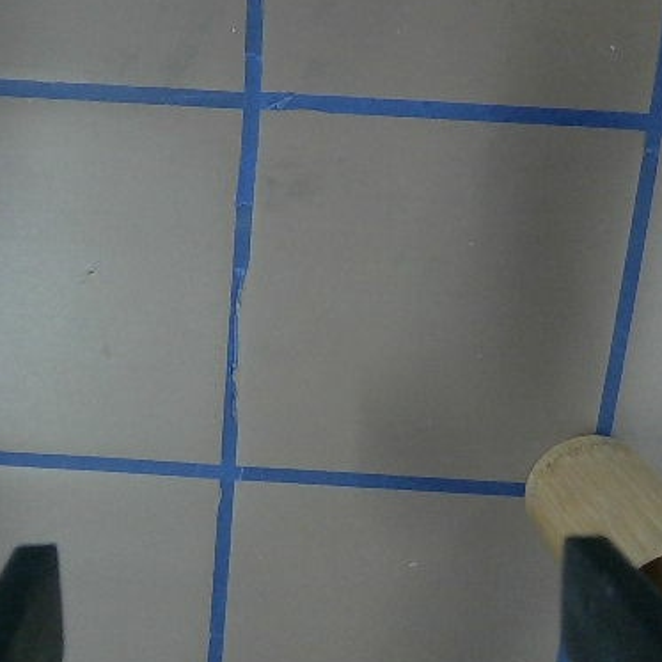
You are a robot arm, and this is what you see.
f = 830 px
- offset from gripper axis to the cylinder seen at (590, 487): 186 mm to the right, 107 mm down.
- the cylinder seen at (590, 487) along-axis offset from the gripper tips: 305 mm.
